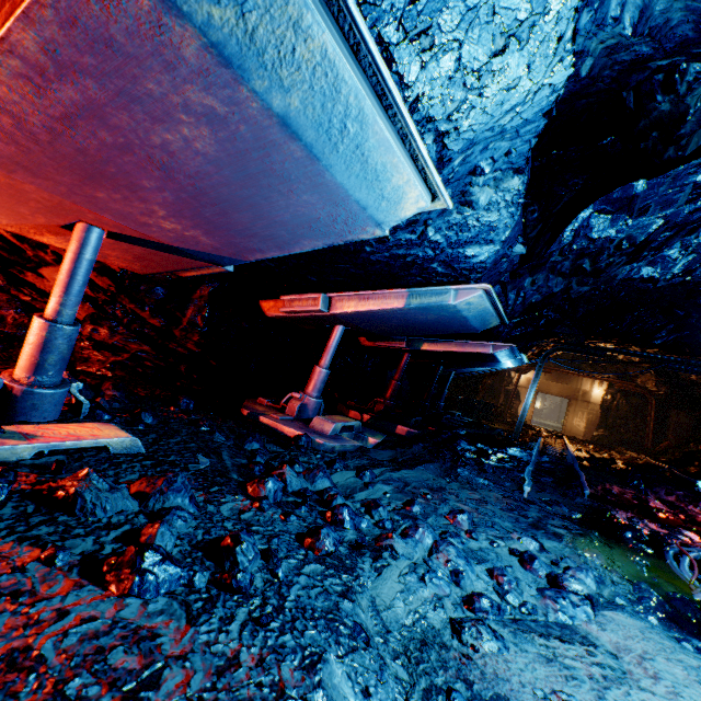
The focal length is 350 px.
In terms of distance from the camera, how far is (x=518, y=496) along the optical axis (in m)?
4.61

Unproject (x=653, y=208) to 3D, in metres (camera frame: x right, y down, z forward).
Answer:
(3.58, -1.68, 4.14)

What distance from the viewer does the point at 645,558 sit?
3775 millimetres

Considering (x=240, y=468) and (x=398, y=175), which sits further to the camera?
(x=240, y=468)

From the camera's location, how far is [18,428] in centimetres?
209

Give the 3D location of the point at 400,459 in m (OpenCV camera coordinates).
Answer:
(0.71, 1.55, 4.98)

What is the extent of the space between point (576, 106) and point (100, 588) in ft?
21.7

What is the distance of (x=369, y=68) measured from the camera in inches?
49.3

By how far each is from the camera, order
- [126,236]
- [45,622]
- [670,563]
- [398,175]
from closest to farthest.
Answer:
[45,622] < [398,175] < [126,236] < [670,563]

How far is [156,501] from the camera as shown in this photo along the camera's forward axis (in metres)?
1.87

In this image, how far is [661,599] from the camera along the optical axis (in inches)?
108

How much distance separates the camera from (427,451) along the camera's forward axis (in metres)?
6.01

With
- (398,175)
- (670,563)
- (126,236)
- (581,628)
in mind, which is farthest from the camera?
(670,563)

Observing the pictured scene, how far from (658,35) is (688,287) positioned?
6.24 meters

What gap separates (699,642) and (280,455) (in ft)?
11.2

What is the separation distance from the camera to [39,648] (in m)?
1.03

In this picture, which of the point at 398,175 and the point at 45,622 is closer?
the point at 45,622

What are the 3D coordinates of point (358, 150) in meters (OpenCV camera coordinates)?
(0.04, -0.89, 1.56)

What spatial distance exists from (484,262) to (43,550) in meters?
3.64

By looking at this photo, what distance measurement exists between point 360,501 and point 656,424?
22853mm

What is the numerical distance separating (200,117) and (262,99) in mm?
281

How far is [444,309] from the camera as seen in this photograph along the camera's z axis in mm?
3943

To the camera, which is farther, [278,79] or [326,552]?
[326,552]
